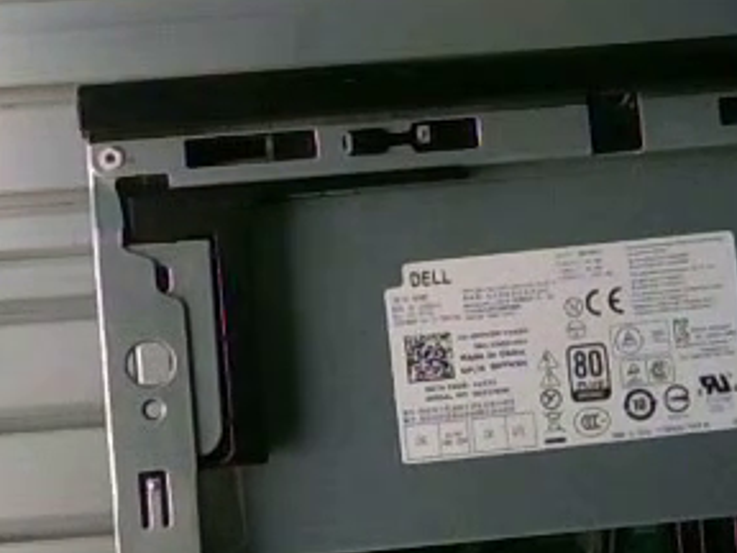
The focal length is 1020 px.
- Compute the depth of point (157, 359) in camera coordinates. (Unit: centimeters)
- 19.8 centimeters.
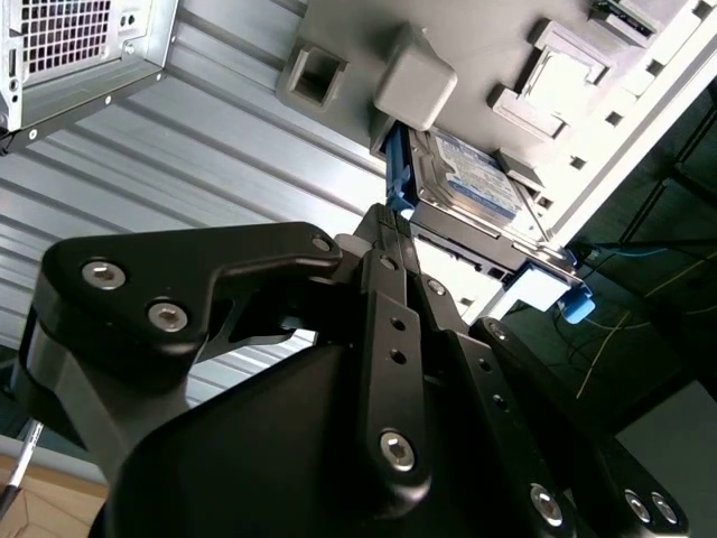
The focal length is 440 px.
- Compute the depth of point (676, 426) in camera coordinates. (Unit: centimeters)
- 157.0 centimeters.
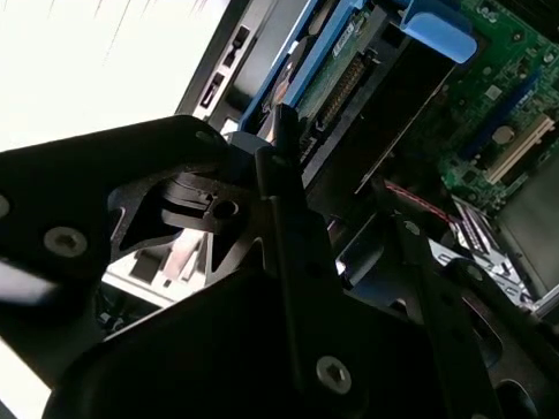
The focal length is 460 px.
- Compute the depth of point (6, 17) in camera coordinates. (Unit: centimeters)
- 43.7 centimeters.
